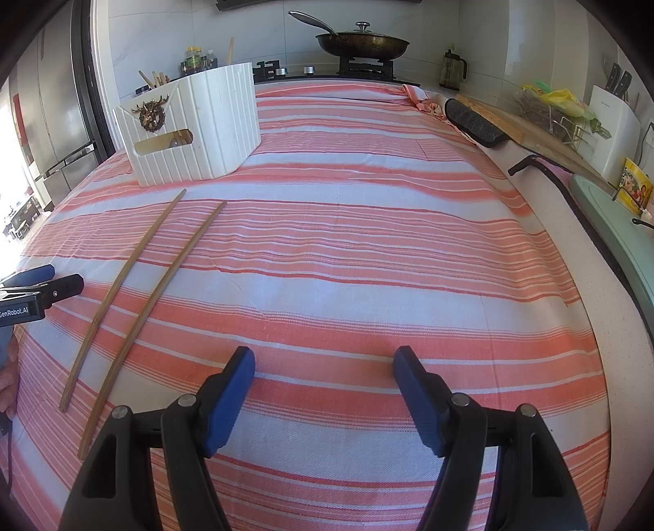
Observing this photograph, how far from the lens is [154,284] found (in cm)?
15.0

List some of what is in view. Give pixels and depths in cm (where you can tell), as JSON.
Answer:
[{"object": "chopsticks", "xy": [155, 296], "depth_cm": 14.3}, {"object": "teal tray", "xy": [613, 229]}, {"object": "lidded frying pan", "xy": [364, 43]}, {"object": "orange-and-white striped cloth", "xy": [368, 253], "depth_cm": 16.3}, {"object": "black mat", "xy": [474, 121], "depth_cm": 28.5}, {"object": "knife block", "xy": [613, 127]}]

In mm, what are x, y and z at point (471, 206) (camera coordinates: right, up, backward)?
(137, 70, -194)

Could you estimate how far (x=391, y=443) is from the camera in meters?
0.09

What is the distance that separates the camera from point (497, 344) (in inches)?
4.57

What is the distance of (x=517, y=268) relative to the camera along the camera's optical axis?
14.9 centimetres

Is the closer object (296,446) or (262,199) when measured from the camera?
(296,446)

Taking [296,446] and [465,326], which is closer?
[296,446]

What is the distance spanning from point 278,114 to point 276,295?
16.80 inches

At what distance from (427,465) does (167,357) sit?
0.14m

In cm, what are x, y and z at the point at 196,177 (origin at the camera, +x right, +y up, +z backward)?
(-14.2, 11.8, -24.0)

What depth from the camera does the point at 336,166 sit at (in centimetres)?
24.2

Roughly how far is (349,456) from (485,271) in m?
0.14

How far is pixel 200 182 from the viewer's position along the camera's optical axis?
9.38 inches

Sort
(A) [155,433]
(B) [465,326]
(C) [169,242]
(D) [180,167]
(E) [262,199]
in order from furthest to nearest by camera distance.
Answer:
(D) [180,167]
(E) [262,199]
(C) [169,242]
(B) [465,326]
(A) [155,433]

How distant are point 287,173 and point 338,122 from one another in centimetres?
19.9

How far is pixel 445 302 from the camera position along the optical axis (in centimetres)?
13.7

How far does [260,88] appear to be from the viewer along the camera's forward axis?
0.50 metres
